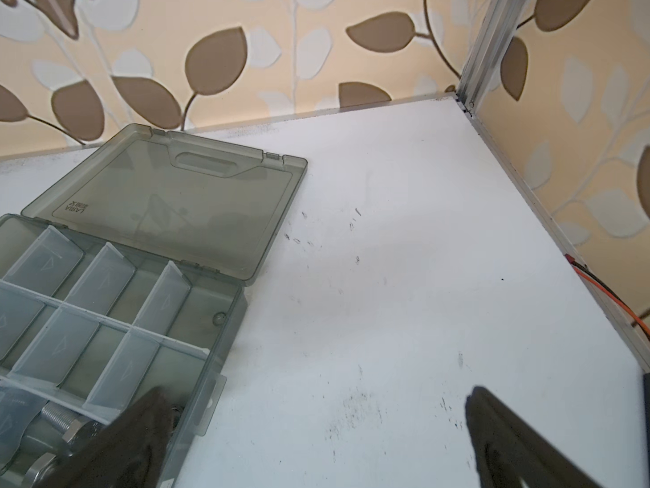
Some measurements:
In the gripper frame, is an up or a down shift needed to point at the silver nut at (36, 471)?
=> down
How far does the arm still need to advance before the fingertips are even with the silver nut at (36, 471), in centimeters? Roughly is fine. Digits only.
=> 7
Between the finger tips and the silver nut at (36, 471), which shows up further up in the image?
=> the finger tips
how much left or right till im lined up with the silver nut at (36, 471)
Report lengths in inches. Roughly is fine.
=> left by 9
